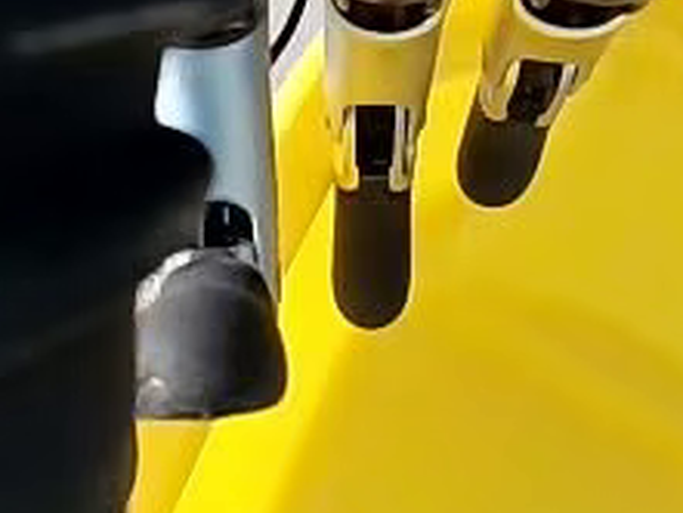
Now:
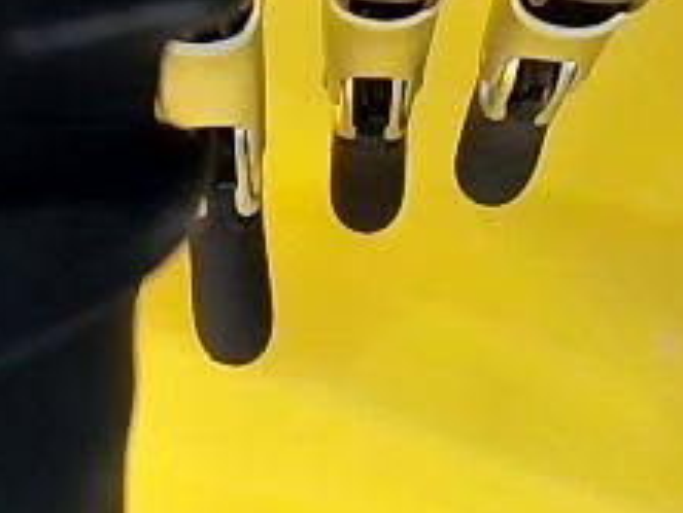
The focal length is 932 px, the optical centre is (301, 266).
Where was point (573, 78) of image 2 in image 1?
on the gripper
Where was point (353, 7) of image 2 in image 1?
on the gripper
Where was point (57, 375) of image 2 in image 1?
on the gripper
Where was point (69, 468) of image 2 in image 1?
on the gripper
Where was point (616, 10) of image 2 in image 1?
on the gripper
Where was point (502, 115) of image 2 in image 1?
on the gripper
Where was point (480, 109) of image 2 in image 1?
on the gripper
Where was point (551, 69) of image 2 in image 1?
on the gripper
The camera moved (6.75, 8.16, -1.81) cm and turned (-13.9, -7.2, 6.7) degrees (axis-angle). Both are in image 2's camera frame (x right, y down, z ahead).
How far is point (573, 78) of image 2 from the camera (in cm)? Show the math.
Match in image 1: it moves with the camera, so can't triangulate
Estimated depth ≈ 13.6 cm
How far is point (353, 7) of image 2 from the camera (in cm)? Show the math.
Match in image 1: it moves with the camera, so can't triangulate
Estimated depth ≈ 12.5 cm
